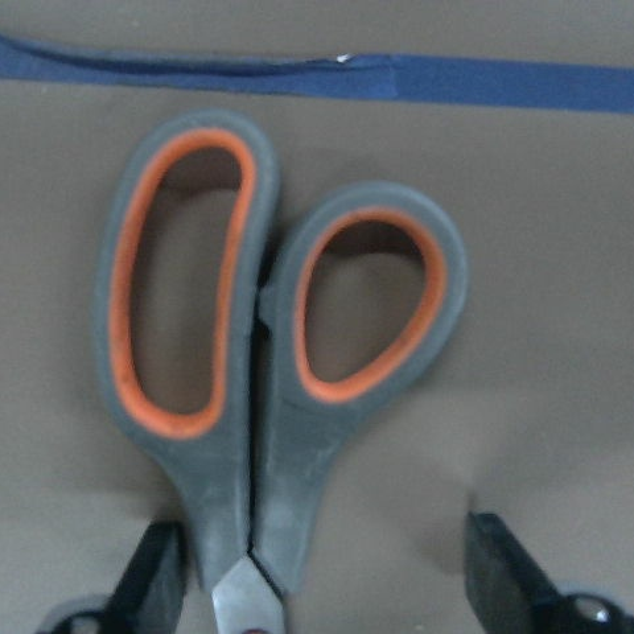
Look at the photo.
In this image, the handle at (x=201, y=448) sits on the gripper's left.
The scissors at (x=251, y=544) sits 2.5 centimetres from the gripper's fingertips.
